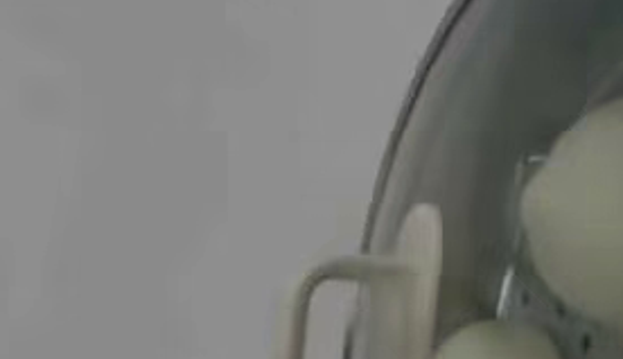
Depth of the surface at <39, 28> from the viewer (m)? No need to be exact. 0.56 m.
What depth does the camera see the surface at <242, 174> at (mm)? 579 mm.
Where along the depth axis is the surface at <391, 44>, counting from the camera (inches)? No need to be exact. 24 in.
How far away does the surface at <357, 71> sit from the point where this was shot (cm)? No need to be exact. 60 cm.
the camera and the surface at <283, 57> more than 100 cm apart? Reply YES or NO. NO.
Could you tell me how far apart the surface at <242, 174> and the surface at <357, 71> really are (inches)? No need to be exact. 5 in.
